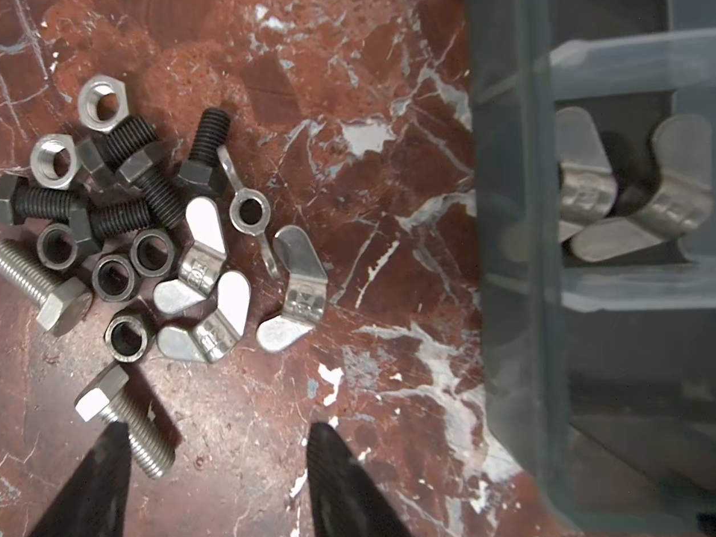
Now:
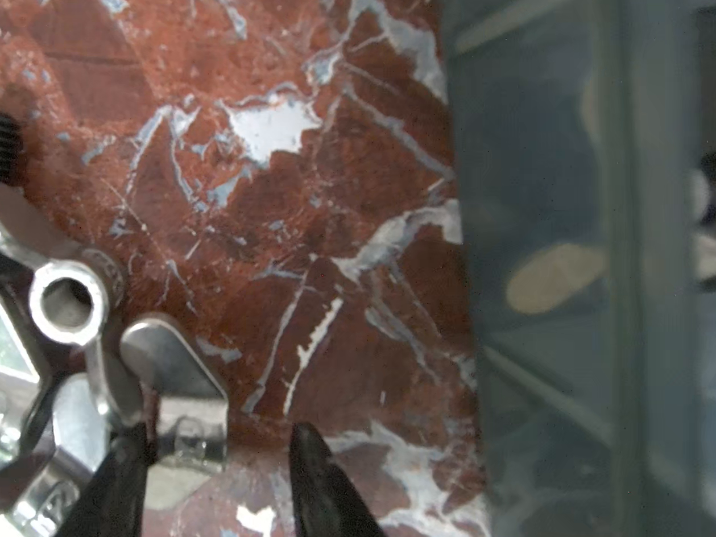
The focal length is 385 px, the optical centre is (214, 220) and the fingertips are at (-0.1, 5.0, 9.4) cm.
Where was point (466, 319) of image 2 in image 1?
[477, 265]
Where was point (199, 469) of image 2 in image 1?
[306, 317]
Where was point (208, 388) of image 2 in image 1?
[318, 270]
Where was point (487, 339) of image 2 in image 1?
[487, 271]
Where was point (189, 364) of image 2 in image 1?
[309, 254]
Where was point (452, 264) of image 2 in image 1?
[470, 230]
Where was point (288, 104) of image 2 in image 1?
[377, 125]
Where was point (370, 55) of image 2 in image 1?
[428, 102]
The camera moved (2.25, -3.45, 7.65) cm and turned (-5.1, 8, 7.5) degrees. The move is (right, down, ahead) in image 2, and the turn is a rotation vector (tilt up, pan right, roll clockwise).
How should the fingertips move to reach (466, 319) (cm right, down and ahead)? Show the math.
In image 1: (477, 265)
Lens distortion: small
With the camera's turn undone = (477, 265) rotated by (5.1, -8, -7.5) degrees = (405, 200)
Shift in y = 200 - 319 = -119 px
Pixels from centre = 200 - 220 = -20 px
Depth = (focal length · move down - pixels from centre · move ahead) / shift = (385 · (-3.45) - (-20) · 7.65) / (-119) = (-1328.25 - (-153)) / (-119) = -1175.25 / (-119) = 9.9 cm
Right of the camera ≈ 6.5 cm
Down from the camera ≈ 2.4 cm
Offset = (right, down, depth) - fingertips = (6.5, 2.4, 9.9) - (-0.1, 5.0, 9.4) = (6.6, -2.6, 0.5) cm
Between the fingers? no
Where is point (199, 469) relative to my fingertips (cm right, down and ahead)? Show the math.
In image 1: (306, 317)
Lens distortion: small
With the camera's turn undone = (306, 317) rotated by (5.1, -8, -7.5) degrees = (259, 271)
Shift in y = 271 - 469 = -198 px
Pixels from centre = 271 - 220 = 51 px
Depth = (focal length · move down - pixels from centre · move ahead) / shift = (385 · (-3.45) - 51 · 7.65) / (-198) = (-1328.25 - 390.15) / (-198) = -1718.4 / (-198) = 8.7 cm
Right of the camera ≈ -0.3 cm
Down from the camera ≈ 5.3 cm
Offset = (right, down, depth) - fingertips = (-0.3, 5.3, 8.7) - (-0.1, 5.0, 9.4) = (-0.2, 0.3, -0.7) cm
Between the fingers? yes
